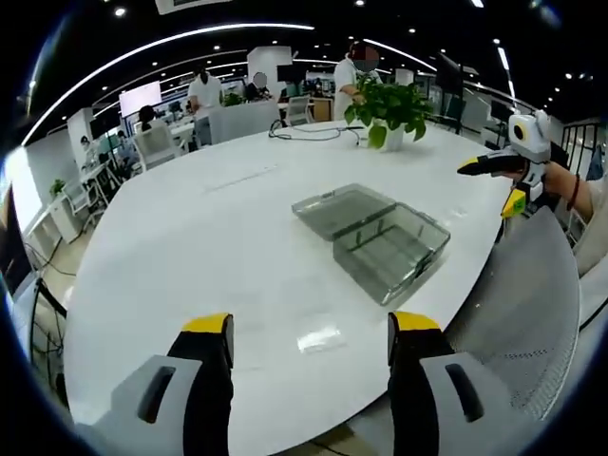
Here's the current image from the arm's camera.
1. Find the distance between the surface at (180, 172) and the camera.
65.6 cm.
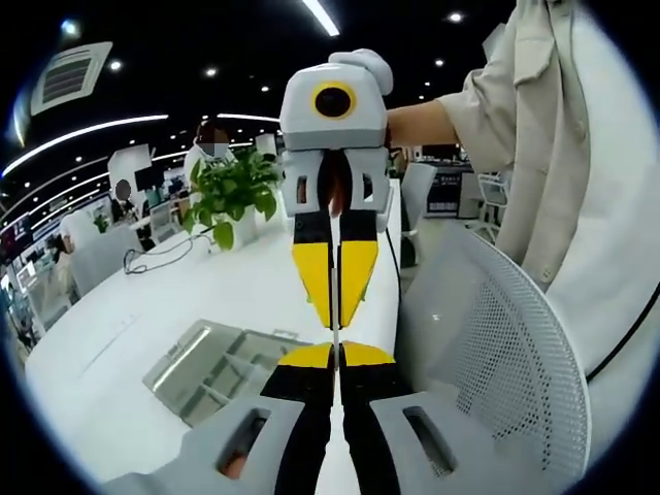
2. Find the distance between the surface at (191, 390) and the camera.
17.8 cm.
